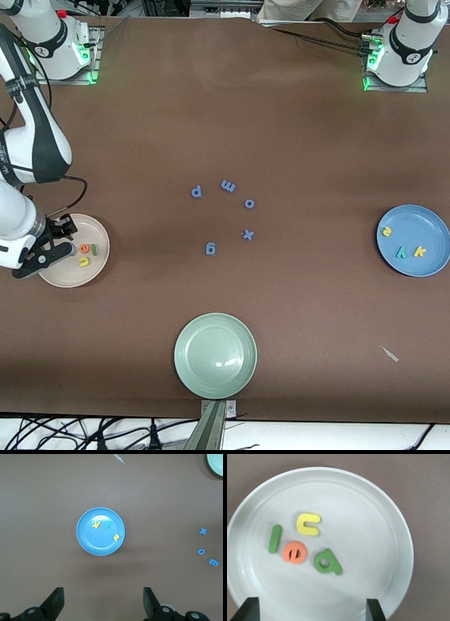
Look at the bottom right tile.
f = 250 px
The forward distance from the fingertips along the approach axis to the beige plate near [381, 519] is 105 mm.
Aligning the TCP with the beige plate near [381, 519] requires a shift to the right.
